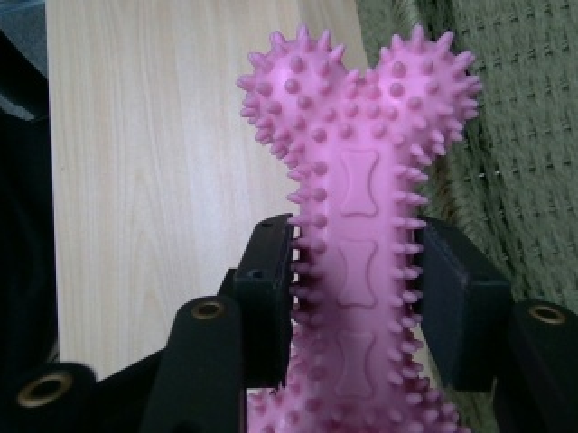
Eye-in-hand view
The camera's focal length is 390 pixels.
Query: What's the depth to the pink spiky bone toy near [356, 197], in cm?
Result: 7.5
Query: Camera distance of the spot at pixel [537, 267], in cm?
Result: 21.8
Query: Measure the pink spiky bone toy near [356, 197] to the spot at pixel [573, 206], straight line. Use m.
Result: 0.211
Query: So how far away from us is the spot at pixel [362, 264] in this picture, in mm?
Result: 75
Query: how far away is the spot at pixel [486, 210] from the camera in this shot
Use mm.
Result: 229
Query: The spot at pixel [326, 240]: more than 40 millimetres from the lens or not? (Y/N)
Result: Y
